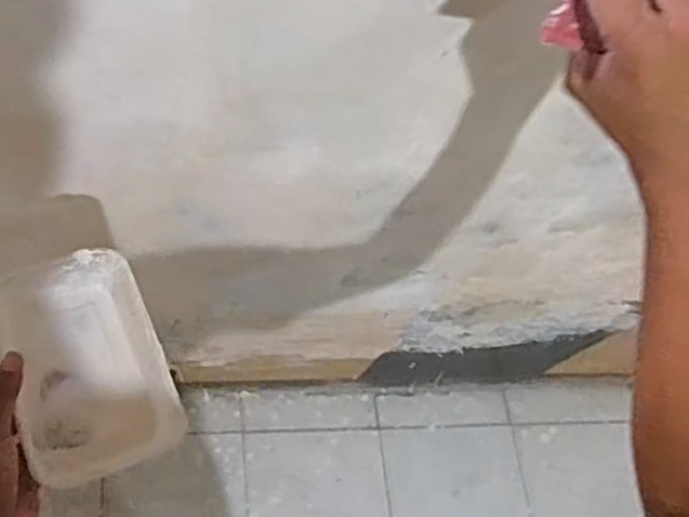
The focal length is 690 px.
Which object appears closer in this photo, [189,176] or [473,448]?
[189,176]

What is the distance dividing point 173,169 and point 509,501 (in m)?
1.15

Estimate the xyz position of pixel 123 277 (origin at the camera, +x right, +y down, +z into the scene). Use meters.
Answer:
(-0.180, 0.015, 0.541)

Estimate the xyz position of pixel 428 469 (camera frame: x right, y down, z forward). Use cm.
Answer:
(16.7, 44.7, 152.6)

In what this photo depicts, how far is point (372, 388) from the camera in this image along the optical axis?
1.58 meters

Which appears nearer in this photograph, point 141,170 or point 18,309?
point 18,309

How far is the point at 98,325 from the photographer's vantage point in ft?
1.79

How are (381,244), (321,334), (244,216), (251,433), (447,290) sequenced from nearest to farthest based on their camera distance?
1. (244,216)
2. (381,244)
3. (447,290)
4. (321,334)
5. (251,433)

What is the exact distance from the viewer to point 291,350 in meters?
1.28

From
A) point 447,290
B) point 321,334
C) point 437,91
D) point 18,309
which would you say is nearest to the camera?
point 18,309

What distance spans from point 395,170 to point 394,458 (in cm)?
94.9

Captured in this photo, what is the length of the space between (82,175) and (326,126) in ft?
0.79

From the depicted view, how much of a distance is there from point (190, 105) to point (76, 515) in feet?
3.94

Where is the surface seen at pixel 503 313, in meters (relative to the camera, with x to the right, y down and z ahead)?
(0.251, 0.090, 1.210)

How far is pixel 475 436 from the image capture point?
5.139 feet

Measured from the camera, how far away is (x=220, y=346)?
122.2cm

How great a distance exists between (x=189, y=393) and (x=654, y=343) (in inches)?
47.99

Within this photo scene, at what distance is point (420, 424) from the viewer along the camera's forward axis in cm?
156.9

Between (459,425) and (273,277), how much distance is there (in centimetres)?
77.0

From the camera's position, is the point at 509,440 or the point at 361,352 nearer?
the point at 361,352

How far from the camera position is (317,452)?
4.909 ft

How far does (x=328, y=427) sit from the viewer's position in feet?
5.03

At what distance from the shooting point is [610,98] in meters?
0.43
